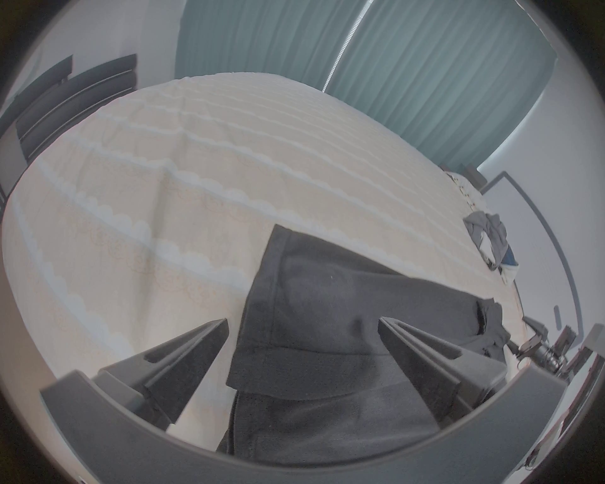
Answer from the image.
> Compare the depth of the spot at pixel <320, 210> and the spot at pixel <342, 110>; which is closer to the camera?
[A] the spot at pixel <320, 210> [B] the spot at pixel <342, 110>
A
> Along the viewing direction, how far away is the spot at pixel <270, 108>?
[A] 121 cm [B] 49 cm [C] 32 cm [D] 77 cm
C
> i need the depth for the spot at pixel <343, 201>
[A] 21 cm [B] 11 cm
A
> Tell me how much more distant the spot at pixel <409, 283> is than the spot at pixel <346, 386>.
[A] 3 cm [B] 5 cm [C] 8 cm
C
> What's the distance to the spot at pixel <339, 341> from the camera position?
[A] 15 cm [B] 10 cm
B
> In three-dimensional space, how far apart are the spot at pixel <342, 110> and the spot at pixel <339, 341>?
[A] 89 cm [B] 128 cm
A
